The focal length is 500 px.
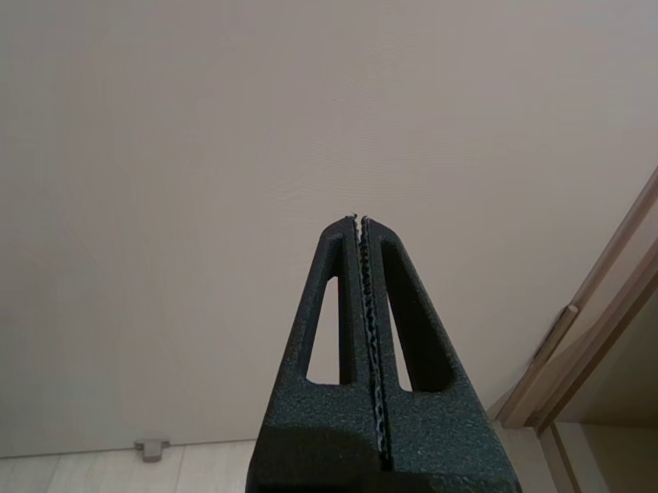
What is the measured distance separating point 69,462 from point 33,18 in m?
0.636

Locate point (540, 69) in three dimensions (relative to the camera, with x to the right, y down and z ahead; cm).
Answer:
(19.3, -16.1, 47.2)

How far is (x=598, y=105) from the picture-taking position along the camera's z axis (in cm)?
50.7

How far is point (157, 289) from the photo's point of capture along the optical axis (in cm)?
56.8

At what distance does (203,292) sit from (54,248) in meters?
0.165

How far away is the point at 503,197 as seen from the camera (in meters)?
0.567

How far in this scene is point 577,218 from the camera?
60.5 centimetres

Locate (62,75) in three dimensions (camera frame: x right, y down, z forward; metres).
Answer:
(-0.215, -0.138, 0.402)

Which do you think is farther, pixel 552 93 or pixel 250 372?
pixel 250 372

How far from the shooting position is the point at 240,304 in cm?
61.0

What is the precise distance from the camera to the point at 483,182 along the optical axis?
0.549m

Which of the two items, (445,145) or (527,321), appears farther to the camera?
(527,321)

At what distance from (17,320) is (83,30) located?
0.345m

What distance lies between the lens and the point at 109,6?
380mm

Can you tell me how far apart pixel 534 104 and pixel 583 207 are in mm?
168

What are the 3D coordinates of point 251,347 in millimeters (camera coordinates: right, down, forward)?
(-103, 135, 668)

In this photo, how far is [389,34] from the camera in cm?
43.1

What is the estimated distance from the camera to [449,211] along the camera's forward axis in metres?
0.569

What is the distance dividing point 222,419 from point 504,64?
609 mm

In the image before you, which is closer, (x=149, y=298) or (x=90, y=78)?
(x=90, y=78)

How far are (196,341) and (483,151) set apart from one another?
41.1cm
